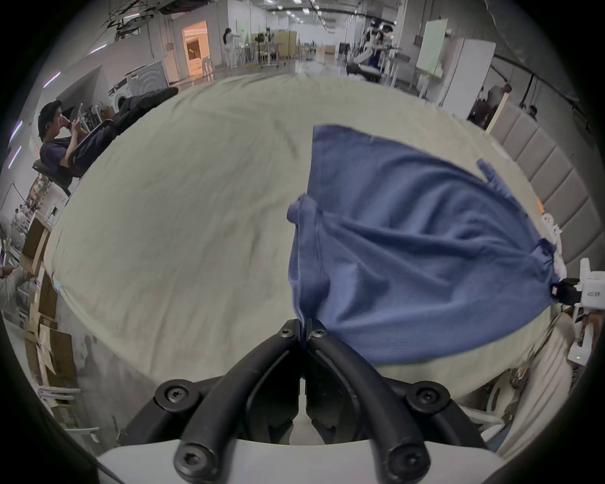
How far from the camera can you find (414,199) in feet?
0.710

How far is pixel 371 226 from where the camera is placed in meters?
0.188

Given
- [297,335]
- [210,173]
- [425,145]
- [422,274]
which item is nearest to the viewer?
[297,335]

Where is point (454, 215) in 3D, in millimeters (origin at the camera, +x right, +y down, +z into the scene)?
(232, -42, 210)

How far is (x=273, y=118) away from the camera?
0.313 meters

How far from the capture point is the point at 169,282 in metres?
0.146

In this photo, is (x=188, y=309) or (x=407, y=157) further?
(x=407, y=157)

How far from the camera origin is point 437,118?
45.8 centimetres

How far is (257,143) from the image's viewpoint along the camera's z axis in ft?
0.854

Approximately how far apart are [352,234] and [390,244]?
0.047m

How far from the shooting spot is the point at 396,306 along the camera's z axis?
0.149m

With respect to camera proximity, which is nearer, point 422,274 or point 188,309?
point 188,309

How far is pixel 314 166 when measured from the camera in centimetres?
23.2

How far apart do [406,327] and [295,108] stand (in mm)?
462

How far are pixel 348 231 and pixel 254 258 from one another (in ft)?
0.324

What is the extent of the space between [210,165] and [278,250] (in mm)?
181

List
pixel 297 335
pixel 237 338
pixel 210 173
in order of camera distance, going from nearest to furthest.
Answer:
pixel 297 335 → pixel 237 338 → pixel 210 173

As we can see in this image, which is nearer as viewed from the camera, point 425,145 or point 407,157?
point 407,157

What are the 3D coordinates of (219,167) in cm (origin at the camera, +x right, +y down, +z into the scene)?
(-12.0, -10.9, 22.9)

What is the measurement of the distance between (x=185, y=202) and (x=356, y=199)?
0.218m

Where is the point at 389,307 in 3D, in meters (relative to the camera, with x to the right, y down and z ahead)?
(0.081, 0.060, 0.149)

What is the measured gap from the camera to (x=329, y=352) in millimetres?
72

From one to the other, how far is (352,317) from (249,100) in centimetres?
55.4
